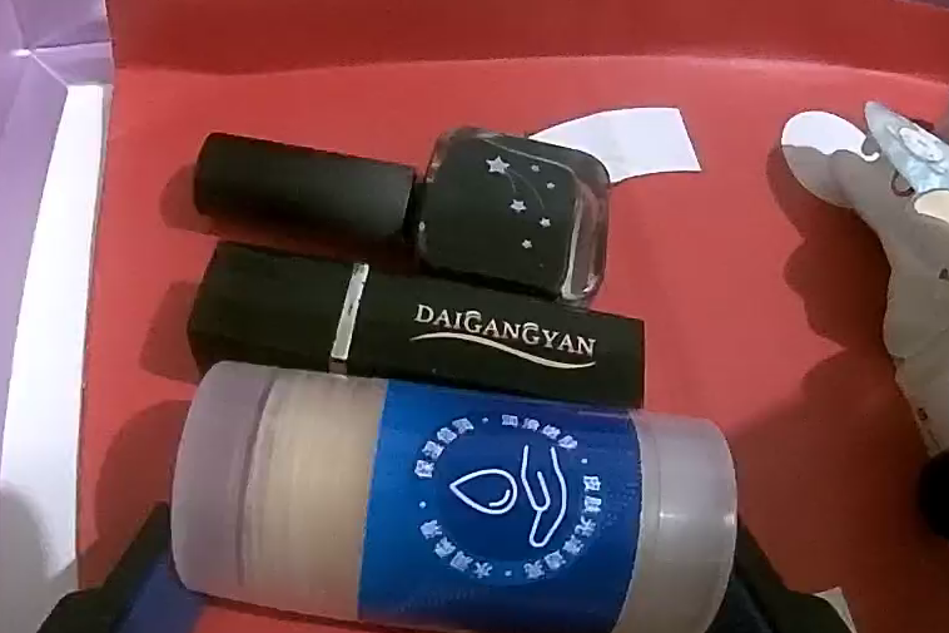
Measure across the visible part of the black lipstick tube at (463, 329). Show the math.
Physical size ≈ 7.5 cm
Endpoints: (195, 304), (644, 347)
Size in pixels = sqrt((644 - 195)^2 + (347 - 304)^2) = 451 px
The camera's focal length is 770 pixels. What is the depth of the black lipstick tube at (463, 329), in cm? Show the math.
Depth = focal length * physical size / size in pixels = 770 * 7.5 / 451 = 12.8 cm
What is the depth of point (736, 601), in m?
0.091
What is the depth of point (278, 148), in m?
0.141
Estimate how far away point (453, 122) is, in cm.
17.1
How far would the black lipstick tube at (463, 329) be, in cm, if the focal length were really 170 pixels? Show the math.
Depth = focal length * physical size / size in pixels = 170 * 7.5 / 451 = 2.8 cm
